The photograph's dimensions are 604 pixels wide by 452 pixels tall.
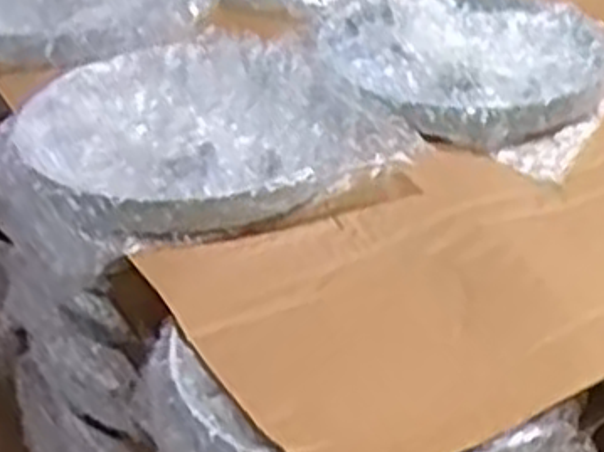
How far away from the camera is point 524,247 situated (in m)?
0.439

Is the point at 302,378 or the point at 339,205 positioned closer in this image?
the point at 302,378

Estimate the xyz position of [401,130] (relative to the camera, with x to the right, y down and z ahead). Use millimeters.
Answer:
(39, -38, 459)

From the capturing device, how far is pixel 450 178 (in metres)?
0.460

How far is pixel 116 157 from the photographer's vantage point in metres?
0.474

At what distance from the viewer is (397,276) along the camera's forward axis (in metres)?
0.422

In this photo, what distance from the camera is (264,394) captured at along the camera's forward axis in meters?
0.379

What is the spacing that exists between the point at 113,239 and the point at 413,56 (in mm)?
183

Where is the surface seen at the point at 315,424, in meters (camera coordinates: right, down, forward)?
(0.004, 0.063, 0.367)

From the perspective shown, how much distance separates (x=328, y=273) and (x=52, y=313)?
0.125 m

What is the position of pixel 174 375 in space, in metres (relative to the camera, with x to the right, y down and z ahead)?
(-0.041, 0.048, 0.377)

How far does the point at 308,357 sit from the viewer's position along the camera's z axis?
389mm

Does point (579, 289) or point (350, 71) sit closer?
point (579, 289)

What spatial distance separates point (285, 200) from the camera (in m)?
0.441

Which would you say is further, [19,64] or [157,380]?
[19,64]

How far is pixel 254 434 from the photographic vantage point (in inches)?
14.04

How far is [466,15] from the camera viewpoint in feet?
1.862

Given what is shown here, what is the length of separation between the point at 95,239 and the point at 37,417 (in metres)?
0.168

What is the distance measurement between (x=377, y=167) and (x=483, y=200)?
1.77 inches

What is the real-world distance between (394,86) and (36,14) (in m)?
0.185

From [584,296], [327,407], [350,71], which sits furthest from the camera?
[350,71]

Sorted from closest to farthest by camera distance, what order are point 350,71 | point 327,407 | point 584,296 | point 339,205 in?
point 327,407
point 584,296
point 339,205
point 350,71

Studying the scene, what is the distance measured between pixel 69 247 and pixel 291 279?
0.274 feet
